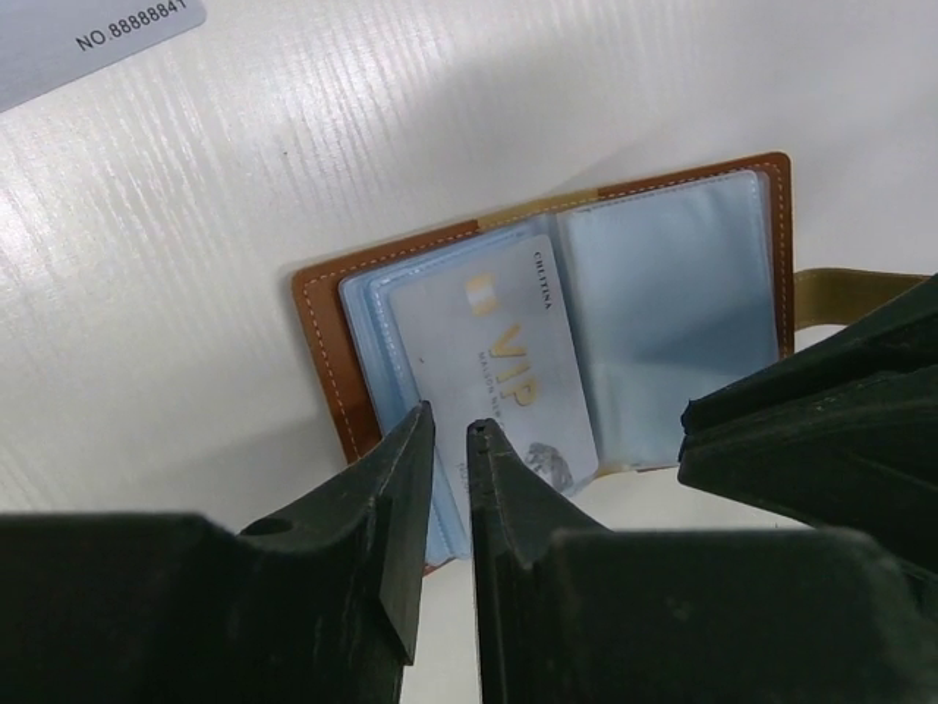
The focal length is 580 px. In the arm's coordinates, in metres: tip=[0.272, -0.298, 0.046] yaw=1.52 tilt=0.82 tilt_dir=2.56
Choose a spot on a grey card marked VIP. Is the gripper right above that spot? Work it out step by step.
Grey card marked VIP: pixel (504, 360)
Where the gripper would land: (415, 410)
Offset right in the picture ≈ 0.029 m
Offset up in the picture ≈ 0.013 m
Picture right, in the arm's axes = (cos(yaw), sin(yaw)) = (cos(1.52), sin(1.52)) = (0.051, 0.999)
Picture up, in the arm's axes = (-sin(yaw), cos(yaw)) = (-0.999, 0.051)
Move = offset right * picture right + offset up * picture up = 0.029 * (0.051, 0.999) + 0.013 * (-0.999, 0.051) = (-0.012, 0.030) m
Goal = tip + move = (0.272, -0.298) + (-0.012, 0.030) = (0.260, -0.268) m
Length of the move = sqrt((-0.012)^2 + 0.030^2) = 0.032 m
Lined up (within 0.02 m)? 0.032 >= 0.02, so no
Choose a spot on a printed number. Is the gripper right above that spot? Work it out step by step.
Printed number: pixel (135, 24)
Where the gripper would land: (415, 410)
Offset right in the picture ≈ -0.063 m
Offset up in the picture ≈ 0.096 m
Picture right, in the arm's axes = (cos(yaw), sin(yaw)) = (cos(1.52), sin(1.52)) = (0.051, 0.999)
Picture up, in the arm's axes = (-sin(yaw), cos(yaw)) = (-0.999, 0.051)
Move = offset right * picture right + offset up * picture up = -0.063 * (0.051, 0.999) + 0.096 * (-0.999, 0.051) = (-0.099, -0.058) m
Goal = tip + move = (0.272, -0.298) + (-0.099, -0.058) = (0.173, -0.356) m
Length of the move = sqrt((-0.099)^2 + (-0.058)^2) = 0.115 m
Lined up (within 0.02 m)? 0.115 >= 0.02, so no
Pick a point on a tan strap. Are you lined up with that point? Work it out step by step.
Tan strap: pixel (859, 292)
Where the gripper would land: (415, 410)
Offset right in the picture ≈ 0.140 m
Offset up in the picture ≈ 0.032 m
Picture right, in the arm's axes = (cos(yaw), sin(yaw)) = (cos(1.52), sin(1.52)) = (0.051, 0.999)
Picture up, in the arm's axes = (-sin(yaw), cos(yaw)) = (-0.999, 0.051)
Move = offset right * picture right + offset up * picture up = 0.140 * (0.051, 0.999) + 0.032 * (-0.999, 0.051) = (-0.025, 0.141) m
Goal = tip + move = (0.272, -0.298) + (-0.025, 0.141) = (0.247, -0.157) m
Length of the move = sqrt((-0.025)^2 + 0.141^2) = 0.143 m
Lined up (within 0.02 m)? 0.143 >= 0.02, so no
